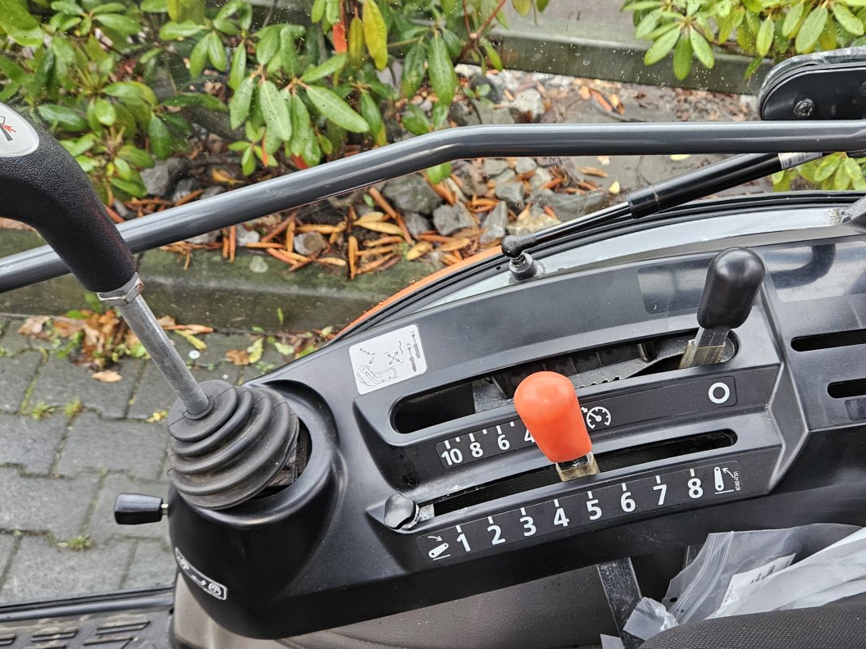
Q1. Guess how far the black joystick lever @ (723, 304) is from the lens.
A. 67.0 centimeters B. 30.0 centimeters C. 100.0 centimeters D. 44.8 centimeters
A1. A.

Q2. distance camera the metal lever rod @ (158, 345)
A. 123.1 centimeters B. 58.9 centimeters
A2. B.

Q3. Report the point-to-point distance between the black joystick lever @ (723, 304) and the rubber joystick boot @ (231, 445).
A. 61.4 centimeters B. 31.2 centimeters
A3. B.

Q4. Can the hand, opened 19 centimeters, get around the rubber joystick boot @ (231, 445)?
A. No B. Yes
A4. B.

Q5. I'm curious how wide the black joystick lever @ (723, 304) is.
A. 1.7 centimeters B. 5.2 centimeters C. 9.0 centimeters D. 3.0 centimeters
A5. D.

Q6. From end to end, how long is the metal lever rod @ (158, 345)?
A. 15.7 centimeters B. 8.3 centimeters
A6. B.

